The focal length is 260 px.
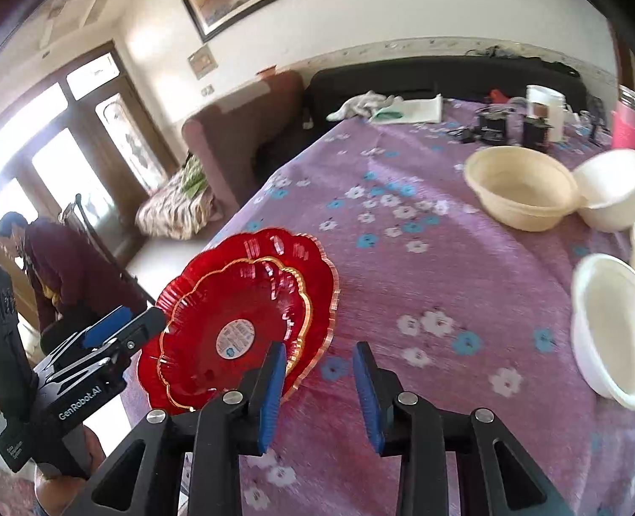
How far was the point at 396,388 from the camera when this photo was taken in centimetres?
7.8

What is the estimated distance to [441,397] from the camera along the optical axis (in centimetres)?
14.5

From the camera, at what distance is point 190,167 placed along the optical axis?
2.009m

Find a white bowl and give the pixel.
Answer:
(614, 193)

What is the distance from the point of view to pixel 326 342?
0.502 ft

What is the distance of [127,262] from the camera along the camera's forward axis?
7.807 ft

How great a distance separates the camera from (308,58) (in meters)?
1.495

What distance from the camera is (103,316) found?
80.4 centimetres

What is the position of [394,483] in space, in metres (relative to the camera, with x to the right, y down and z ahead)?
(0.049, 0.139, 0.110)

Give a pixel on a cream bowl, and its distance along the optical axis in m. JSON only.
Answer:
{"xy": [523, 191], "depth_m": 0.253}

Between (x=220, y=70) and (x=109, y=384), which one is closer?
(x=109, y=384)

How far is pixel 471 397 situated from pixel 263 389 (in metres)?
0.147

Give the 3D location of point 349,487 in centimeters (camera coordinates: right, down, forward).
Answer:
(2.1, 14.5, 11.6)

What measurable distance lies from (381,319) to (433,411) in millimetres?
146

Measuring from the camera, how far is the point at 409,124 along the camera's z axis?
50.5cm

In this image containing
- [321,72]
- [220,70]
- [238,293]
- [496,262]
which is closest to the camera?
[496,262]

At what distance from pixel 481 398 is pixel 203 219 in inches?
70.26

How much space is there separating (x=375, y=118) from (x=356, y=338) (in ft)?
1.822

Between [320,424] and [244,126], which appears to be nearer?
[320,424]
